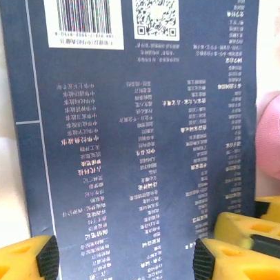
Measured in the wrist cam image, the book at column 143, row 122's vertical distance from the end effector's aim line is 1 inch up.
